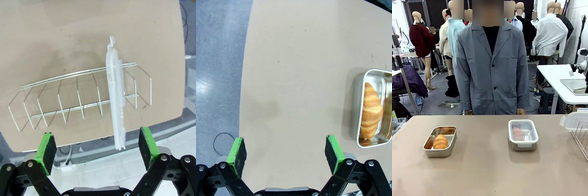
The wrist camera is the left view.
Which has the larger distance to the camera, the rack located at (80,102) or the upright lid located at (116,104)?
rack

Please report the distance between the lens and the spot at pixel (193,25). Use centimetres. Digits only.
115.9

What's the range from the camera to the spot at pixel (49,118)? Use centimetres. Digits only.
39.6

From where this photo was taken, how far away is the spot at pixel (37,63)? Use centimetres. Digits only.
34.1

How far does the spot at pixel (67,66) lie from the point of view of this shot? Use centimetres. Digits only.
35.0

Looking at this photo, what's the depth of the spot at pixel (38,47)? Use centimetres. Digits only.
32.7

